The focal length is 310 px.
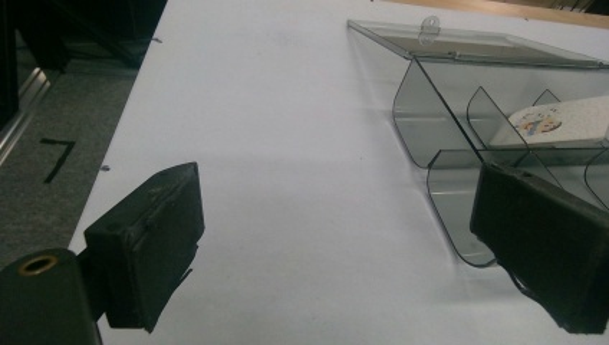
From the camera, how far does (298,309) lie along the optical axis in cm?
13.2

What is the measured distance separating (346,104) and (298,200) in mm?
98

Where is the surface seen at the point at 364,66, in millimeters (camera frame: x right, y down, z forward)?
(52, -93, 272)

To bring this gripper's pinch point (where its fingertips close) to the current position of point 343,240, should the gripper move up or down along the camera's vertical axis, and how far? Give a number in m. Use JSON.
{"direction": "down", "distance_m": 0.032}

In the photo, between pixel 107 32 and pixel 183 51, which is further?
pixel 107 32

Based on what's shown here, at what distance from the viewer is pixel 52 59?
1098 millimetres

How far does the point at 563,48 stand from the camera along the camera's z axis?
0.38 metres

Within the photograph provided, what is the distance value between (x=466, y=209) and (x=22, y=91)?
1.38m

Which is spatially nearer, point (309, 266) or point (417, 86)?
point (309, 266)

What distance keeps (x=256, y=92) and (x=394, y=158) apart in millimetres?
107

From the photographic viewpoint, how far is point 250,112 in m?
0.21

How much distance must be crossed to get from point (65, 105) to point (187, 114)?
113.0cm

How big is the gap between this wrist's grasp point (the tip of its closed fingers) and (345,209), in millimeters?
63

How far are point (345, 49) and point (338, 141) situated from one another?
0.12 m

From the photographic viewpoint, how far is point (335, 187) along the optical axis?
17.9 cm

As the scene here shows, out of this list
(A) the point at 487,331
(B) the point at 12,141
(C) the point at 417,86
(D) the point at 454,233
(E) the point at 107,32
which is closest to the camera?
(A) the point at 487,331

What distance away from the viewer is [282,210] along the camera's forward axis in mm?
163

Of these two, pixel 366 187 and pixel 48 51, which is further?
pixel 48 51

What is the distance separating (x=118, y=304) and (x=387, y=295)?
0.373 feet

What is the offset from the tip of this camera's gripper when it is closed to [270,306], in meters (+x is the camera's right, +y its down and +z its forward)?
(-0.024, 0.055, 0.020)

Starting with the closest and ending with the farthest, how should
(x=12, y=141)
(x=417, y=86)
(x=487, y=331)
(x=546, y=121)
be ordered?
(x=487, y=331)
(x=417, y=86)
(x=546, y=121)
(x=12, y=141)

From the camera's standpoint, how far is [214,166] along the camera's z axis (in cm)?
17.5

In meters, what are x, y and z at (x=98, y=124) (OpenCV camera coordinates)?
(-0.672, -0.158, 1.008)

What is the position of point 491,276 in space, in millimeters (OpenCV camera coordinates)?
(96, 53, 158)

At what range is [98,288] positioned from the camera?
6.1 centimetres

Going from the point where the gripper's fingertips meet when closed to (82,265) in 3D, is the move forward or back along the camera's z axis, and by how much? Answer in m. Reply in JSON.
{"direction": "back", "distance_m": 0.051}

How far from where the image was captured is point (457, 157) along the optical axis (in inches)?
6.65
